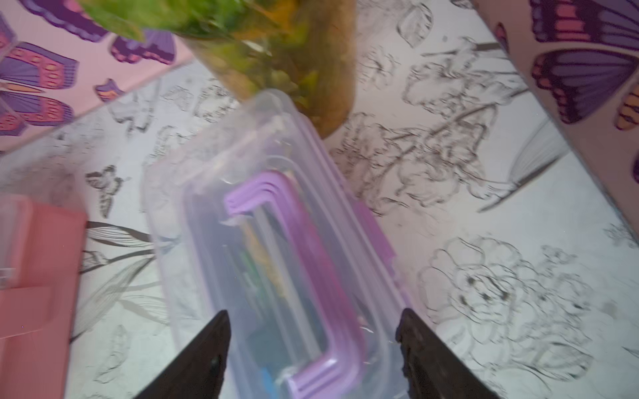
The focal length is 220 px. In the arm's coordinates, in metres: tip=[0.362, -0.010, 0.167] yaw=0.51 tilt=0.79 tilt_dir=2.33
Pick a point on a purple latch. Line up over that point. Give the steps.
Purple latch: at (331, 376)
Going straight down, the gripper lands at: (350, 291)
Gap right in the image ~ 0.002 m
Gap up in the image ~ -0.027 m
Image right, in the arm's axes = (cos(yaw), sin(yaw)) = (cos(0.51), sin(0.51)) = (0.873, 0.488)
Image up, in the arm's axes = (-sin(yaw), cos(yaw)) = (-0.488, 0.873)
Move = gap right * image right + gap up * image up = 0.002 * (0.873, 0.488) + (-0.027) * (-0.488, 0.873) = (0.015, -0.023) m
New position = tip + move = (0.362, -0.010) + (0.015, -0.023) = (0.377, -0.033) m
Length of the move = sqrt(0.015**2 + (-0.023)**2) = 0.027 m
Lined up before the move (within 0.02 m)? 0.027 >= 0.02, so no
